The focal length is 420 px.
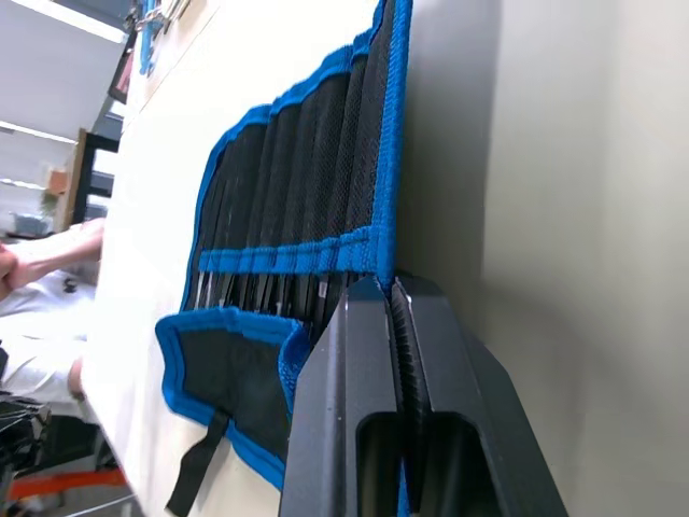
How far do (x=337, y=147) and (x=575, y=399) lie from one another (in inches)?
3.88

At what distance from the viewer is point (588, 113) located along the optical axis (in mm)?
88

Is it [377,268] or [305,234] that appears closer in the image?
[377,268]

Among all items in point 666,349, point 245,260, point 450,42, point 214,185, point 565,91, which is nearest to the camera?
point 666,349

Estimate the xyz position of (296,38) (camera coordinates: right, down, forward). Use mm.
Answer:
(-23, -105, 204)

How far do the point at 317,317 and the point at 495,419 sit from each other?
0.249ft

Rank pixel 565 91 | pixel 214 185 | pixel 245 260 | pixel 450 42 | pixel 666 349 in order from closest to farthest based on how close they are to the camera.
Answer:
pixel 666 349, pixel 565 91, pixel 450 42, pixel 245 260, pixel 214 185

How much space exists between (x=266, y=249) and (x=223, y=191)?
7.5 centimetres

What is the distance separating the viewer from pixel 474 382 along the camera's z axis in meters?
0.063

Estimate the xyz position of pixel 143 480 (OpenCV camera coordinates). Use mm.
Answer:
(-142, 159, 297)

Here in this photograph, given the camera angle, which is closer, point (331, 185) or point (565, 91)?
point (565, 91)

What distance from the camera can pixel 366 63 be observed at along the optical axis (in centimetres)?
13.3

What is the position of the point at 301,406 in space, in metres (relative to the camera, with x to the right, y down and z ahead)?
(-0.006, 0.021, 0.060)

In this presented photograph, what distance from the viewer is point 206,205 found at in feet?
0.834

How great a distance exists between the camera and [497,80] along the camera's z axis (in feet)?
0.349

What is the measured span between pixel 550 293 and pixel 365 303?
4.0cm

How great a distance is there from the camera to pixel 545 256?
90mm

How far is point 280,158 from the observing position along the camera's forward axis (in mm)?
175

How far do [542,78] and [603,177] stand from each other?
30mm

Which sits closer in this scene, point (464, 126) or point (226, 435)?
point (464, 126)

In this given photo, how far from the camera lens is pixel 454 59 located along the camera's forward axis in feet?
0.383

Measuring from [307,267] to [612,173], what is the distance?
0.089 m

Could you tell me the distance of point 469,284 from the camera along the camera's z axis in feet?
0.338
